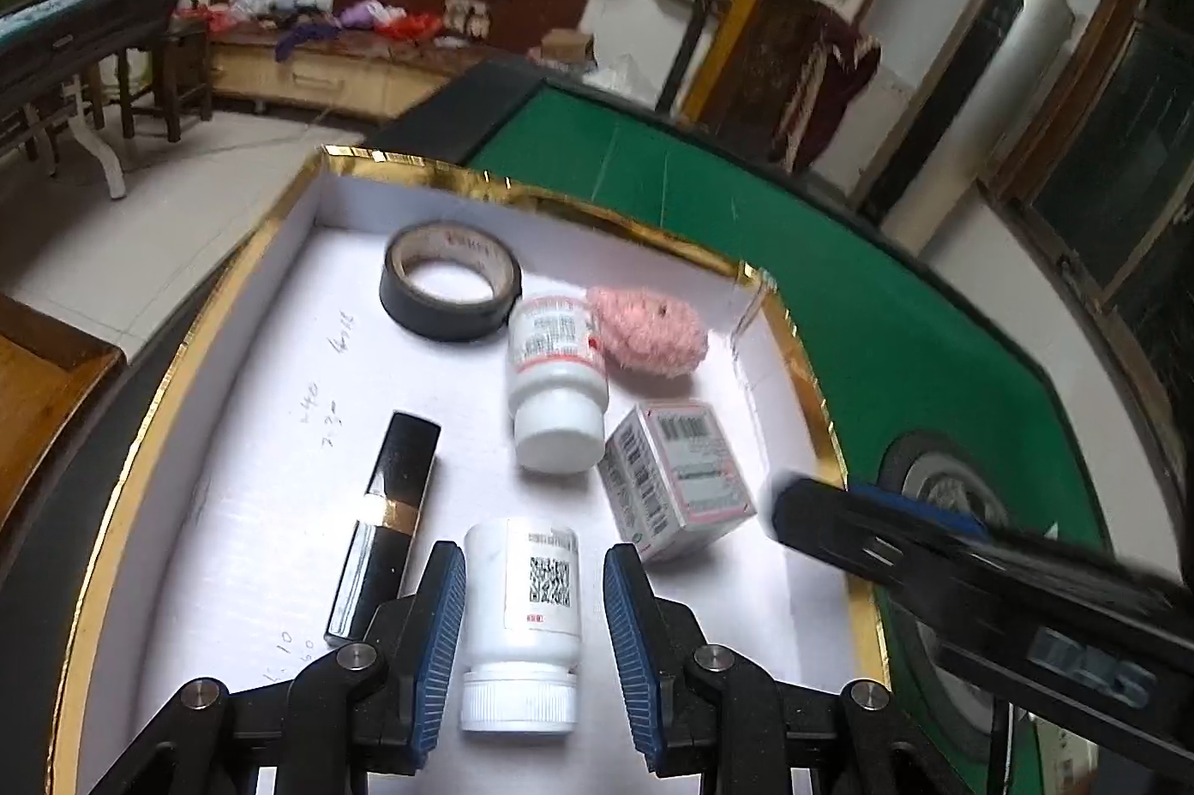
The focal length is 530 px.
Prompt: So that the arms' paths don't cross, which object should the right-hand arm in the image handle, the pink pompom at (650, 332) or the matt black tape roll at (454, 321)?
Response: the pink pompom

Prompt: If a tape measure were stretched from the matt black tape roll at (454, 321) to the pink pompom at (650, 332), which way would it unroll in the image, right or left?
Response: right

